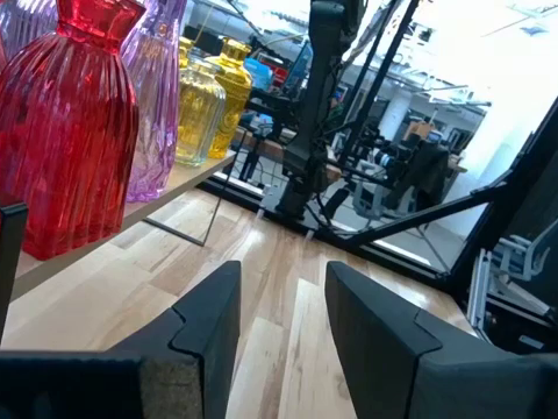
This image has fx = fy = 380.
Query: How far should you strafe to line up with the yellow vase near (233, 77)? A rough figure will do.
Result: 3 cm left
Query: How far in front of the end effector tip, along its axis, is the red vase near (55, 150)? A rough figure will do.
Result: approx. 6 cm
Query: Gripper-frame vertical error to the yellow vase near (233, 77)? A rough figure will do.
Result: 5 cm up
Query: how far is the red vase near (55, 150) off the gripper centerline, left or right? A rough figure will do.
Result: 9 cm left
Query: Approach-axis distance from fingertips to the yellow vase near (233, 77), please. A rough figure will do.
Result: approx. 33 cm
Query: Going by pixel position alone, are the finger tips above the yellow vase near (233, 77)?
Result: no
